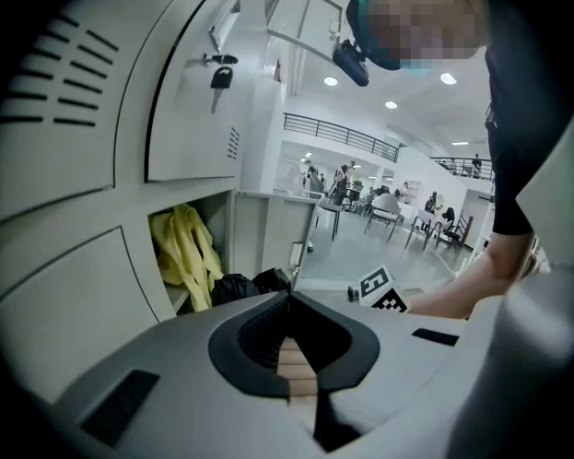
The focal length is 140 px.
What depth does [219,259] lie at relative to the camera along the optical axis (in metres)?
0.403

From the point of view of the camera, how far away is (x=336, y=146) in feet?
16.423

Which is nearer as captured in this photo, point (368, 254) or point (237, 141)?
point (237, 141)

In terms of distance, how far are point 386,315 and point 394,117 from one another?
689.8 cm

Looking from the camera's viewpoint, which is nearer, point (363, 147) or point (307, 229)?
point (307, 229)

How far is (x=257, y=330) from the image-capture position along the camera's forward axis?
0.071m

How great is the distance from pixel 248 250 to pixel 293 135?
5850 millimetres

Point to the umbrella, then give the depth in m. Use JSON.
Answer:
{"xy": [242, 288], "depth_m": 0.231}

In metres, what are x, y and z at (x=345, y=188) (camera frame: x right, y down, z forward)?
(1.670, -1.161, 3.676)

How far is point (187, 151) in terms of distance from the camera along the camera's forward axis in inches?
4.56

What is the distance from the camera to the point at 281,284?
0.260 m

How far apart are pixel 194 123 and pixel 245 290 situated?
0.254 m

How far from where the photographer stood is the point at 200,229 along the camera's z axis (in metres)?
0.331

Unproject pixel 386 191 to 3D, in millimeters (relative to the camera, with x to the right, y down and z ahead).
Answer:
(2963, -1134, 3548)

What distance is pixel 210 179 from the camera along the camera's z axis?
0.679 ft

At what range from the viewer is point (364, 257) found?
1.504 meters

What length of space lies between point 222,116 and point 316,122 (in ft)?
20.428

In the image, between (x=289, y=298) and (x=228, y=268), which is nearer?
(x=289, y=298)
